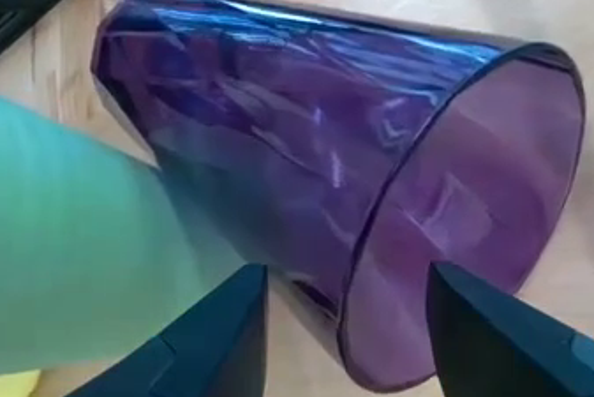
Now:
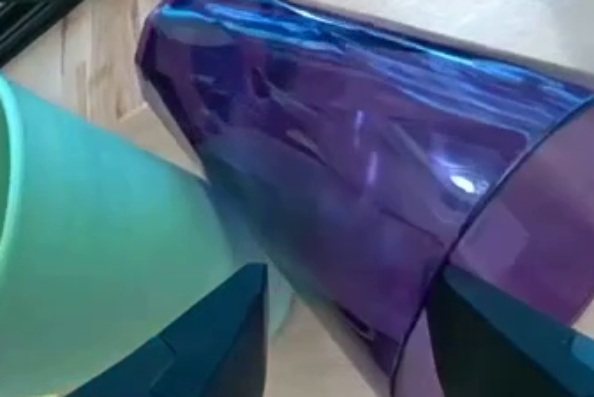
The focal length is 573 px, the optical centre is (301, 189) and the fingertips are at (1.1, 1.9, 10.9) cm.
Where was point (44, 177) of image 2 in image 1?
out of view
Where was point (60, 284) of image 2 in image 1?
[6, 272]
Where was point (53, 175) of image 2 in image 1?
out of view
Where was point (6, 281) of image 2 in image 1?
out of view
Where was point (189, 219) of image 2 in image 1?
[142, 206]
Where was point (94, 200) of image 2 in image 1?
[41, 188]
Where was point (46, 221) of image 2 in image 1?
out of view
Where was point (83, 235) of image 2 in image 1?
[31, 226]
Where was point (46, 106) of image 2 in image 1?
out of view
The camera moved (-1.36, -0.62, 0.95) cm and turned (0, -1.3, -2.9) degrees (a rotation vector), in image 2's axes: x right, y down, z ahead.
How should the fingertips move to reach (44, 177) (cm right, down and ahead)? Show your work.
Same point in image 1: out of view, so can't triangulate
Estimated depth ≈ 12.5 cm
Right of the camera = (x - centre x) * depth / focal length = (44 - 301) * 12.5 / 573 = -5.6 cm
Down from the camera = (y - centre y) * depth / focal length = (177 - 189) * 12.5 / 573 = -0.3 cm
From the fingertips = (right, down, depth) - fingertips = (-5.6, -0.3, 12.5) - (1.1, 1.9, 10.9) = (-6.7, -2.2, 1.6) cm
Is that point where the fingertips would close? no
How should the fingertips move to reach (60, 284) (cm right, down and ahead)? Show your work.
Same point in image 1: (6, 272)
Lens distortion: small
With the camera's turn undone = (6, 272) rotated by (0, 1.3, 2.9) degrees = (18, 257)
Shift in x = 18 - 60 = -42 px
Pixels from centre = 18 - 301 = -283 px
Depth = (focal length * move right - pixels from centre * move ahead) / shift = (573 * (-1.36) - (-283) * 0.95) / (-42) = (-779.28 - (-268.85)) / (-42) = -510.43 / (-42) = 12.2 cm
Right of the camera = (x - centre x) * depth / focal length = (60 - 301) * 12.2 / 573 = -5.1 cm
Down from the camera = (y - centre y) * depth / focal length = (284 - 189) * 12.2 / 573 = 2.0 cm
From the fingertips = (right, down, depth) - fingertips = (-5.1, 2.0, 12.2) - (1.1, 1.9, 10.9) = (-6.2, 0.1, 1.3) cm
Is that point where the fingertips would close? no
